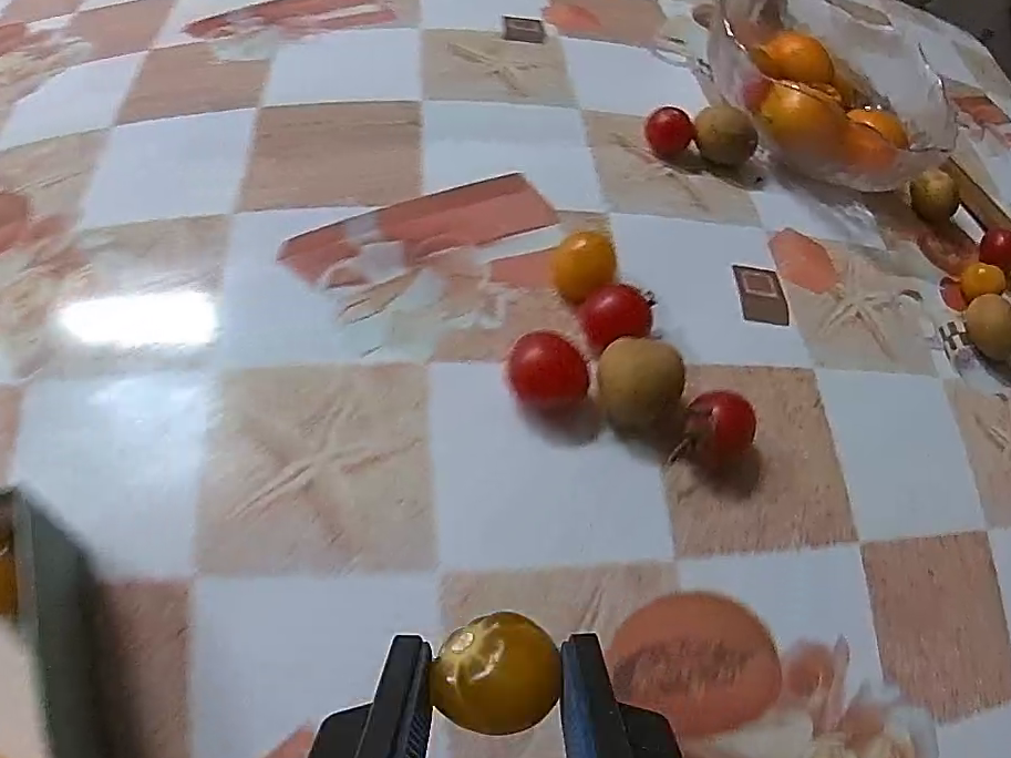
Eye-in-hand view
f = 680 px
Question: Depth to the red tomato at (547, 375), please.
Answer: about 18 centimetres

Question: How wide should I open the fingers to get around the red tomato at (547, 375)?
Answer: about 2 centimetres

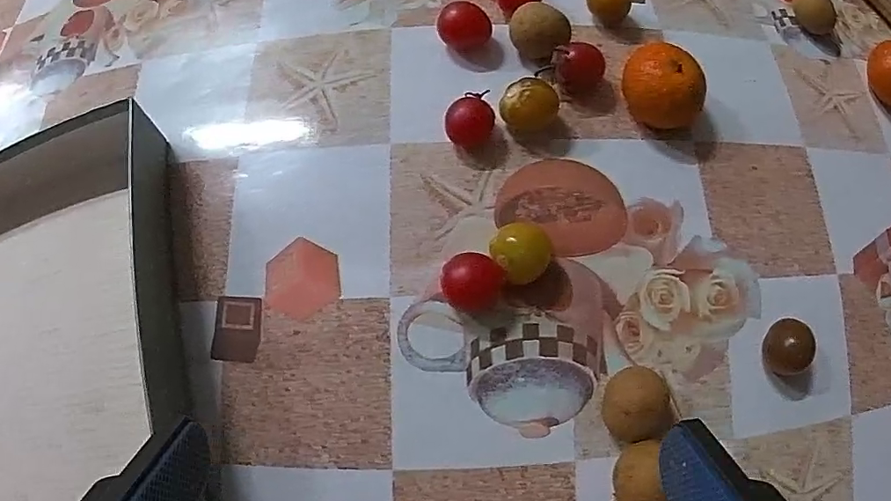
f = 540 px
Question: Depth to the red cherry tomato at (471, 280), please.
Answer: about 18 centimetres

Question: How wide should I open the fingers to get around the red cherry tomato at (471, 280)?
Answer: about 2 centimetres

